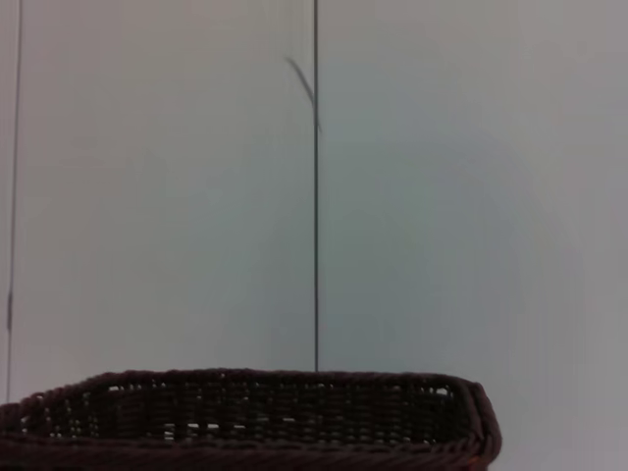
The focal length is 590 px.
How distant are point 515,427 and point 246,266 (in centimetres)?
29.2

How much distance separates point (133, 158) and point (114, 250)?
104mm

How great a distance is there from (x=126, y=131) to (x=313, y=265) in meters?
0.26

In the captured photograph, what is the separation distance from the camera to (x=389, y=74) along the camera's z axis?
0.55 m

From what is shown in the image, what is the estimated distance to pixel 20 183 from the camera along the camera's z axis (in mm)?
697

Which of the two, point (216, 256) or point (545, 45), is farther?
point (216, 256)

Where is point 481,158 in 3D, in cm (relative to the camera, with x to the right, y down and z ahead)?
(14.2, -6.9, 52.7)

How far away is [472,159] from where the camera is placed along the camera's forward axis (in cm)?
52.9

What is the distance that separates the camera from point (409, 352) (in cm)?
55.2

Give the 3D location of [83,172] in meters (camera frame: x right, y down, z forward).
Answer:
(-0.264, -0.072, 0.668)

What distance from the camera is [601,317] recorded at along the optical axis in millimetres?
501

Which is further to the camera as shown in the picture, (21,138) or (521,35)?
(21,138)

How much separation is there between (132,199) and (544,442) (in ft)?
1.54

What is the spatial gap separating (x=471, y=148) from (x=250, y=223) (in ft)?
0.74

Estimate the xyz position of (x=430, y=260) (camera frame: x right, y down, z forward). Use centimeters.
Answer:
(10.0, 2.2, 54.4)

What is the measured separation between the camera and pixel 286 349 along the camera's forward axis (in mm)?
591

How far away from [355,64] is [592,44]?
0.665 ft

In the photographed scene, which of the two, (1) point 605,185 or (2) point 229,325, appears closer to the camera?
(1) point 605,185

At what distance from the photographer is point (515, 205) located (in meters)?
0.52

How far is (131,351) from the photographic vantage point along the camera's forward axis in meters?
0.65

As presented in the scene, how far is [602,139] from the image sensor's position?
0.50 m
